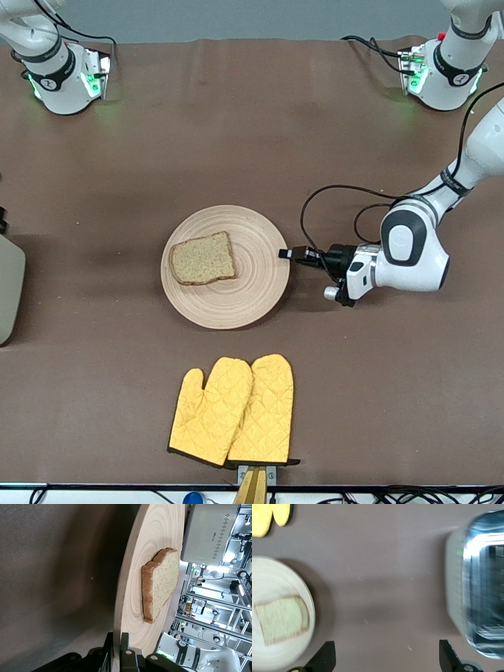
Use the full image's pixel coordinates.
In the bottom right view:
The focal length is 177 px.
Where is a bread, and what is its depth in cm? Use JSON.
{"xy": [281, 619], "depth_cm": 48.6}
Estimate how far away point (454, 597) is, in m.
0.348
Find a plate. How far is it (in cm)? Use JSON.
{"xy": [284, 660], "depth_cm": 50.2}
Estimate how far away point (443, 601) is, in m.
0.468
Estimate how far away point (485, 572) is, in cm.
30.0
